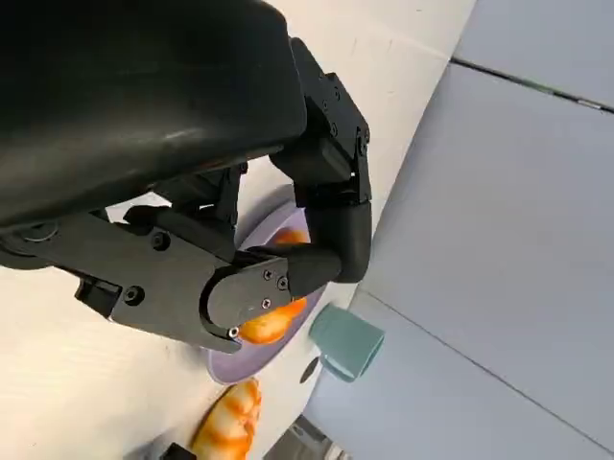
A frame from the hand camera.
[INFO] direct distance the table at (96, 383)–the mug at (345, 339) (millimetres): 332
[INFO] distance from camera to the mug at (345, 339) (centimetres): 51.2
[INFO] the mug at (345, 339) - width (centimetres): 9.5
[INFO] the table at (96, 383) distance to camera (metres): 0.240
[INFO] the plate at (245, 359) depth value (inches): 14.5
